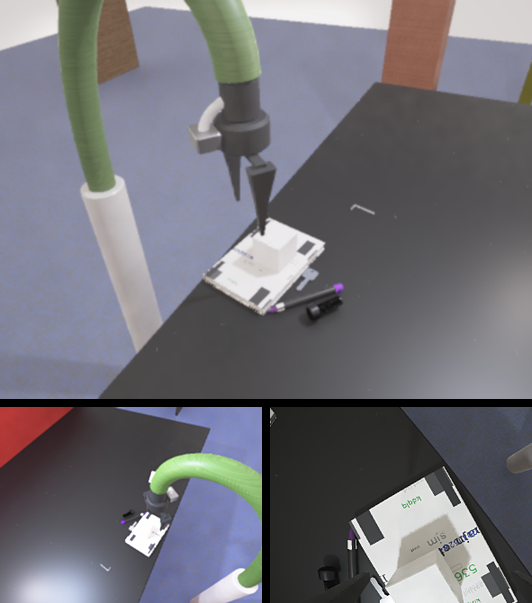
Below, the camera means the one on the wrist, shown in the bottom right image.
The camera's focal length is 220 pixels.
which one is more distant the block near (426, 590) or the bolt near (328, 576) The bolt.
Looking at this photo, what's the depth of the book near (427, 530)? 23cm.
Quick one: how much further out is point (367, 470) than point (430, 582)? 8cm.
